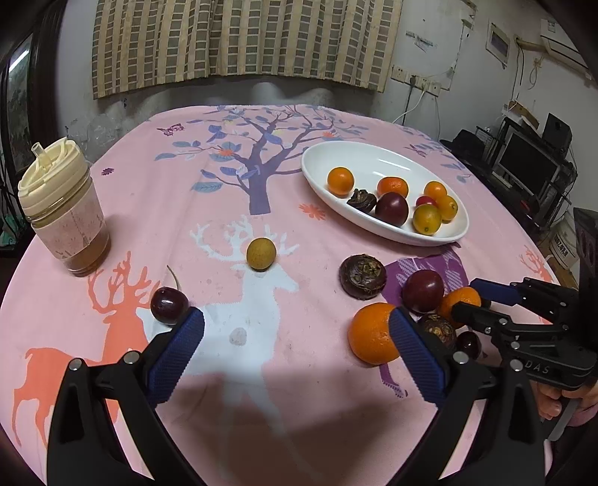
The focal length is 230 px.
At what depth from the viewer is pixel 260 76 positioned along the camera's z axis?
834 mm

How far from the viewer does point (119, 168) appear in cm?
28.7

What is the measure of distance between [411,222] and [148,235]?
0.311 metres

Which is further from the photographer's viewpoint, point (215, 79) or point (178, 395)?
point (215, 79)

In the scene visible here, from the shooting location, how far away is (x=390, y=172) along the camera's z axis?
0.365m

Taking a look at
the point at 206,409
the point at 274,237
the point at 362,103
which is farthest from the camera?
the point at 362,103

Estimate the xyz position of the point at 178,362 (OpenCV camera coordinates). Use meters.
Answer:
(-0.048, 0.048, 0.077)

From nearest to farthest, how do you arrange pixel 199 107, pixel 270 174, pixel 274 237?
pixel 274 237
pixel 270 174
pixel 199 107

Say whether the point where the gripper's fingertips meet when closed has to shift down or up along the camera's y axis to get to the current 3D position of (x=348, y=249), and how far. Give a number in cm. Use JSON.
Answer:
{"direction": "up", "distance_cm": 3.1}

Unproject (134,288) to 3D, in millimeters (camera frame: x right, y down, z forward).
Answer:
(-139, 36, 161)

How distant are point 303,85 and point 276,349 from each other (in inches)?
43.77

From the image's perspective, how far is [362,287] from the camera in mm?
182

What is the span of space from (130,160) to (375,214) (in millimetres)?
399

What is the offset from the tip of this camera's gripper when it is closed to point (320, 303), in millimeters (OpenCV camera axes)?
(20, 12, 52)

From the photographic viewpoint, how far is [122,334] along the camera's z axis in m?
0.132

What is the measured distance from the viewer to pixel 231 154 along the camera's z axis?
34.8 cm

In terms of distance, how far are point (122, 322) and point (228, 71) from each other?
3.036 ft

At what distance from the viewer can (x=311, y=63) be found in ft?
2.568

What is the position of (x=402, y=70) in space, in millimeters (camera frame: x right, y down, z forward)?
(558, -915, 843)

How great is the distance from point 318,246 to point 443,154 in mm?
565

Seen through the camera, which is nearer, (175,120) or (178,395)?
(178,395)

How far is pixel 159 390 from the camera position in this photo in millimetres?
58

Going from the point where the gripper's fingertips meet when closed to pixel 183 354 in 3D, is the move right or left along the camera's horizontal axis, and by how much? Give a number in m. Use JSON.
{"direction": "left", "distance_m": 0.048}

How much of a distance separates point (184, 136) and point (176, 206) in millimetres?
248

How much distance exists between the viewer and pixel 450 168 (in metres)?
0.452

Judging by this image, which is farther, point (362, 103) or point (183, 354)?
point (362, 103)

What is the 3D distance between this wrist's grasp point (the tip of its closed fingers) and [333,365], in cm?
5.9
